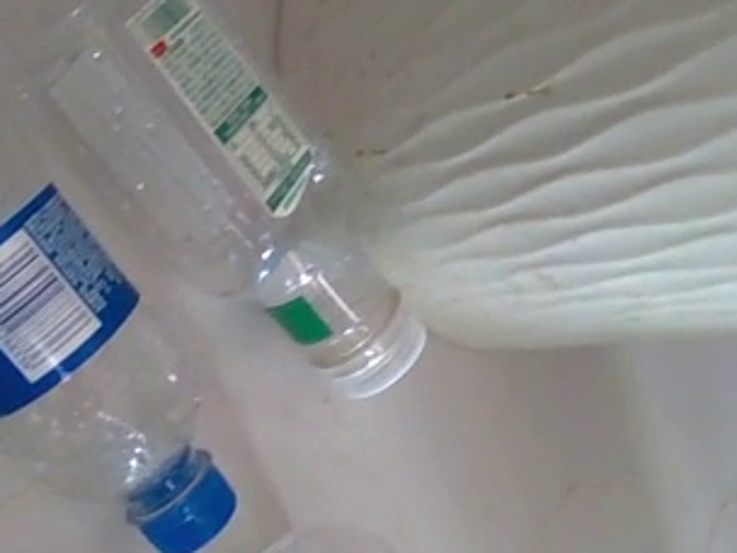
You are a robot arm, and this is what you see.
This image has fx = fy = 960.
Looking through the camera, point column 621, row 204 is about 0.279 m away.
Between point column 498, row 173 and point column 621, row 204, the distance is 0.040 m.
The estimated depth of point column 713, row 282 from the camera is 0.289 m.
The picture puts point column 141, row 175 at a depth of 0.297 m.
From where the picture was taken, point column 498, row 173 is about 0.300 m away.
Point column 536, row 107 sits 0.277 m from the camera.
